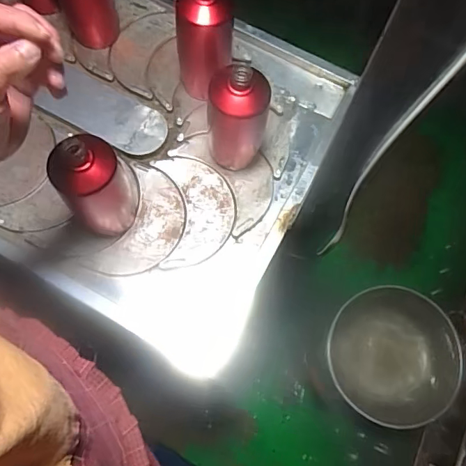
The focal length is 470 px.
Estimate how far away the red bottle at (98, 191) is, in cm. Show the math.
Edge pixels: (55, 146), (131, 226)
Real size ≈ 14.5 cm
Size in pixels = √((131 - 55)² + (226 - 146)²) = 110 px
Distance = focal length · real size / size in pixels = 470 · 14.5 / 110 = 62.0 cm
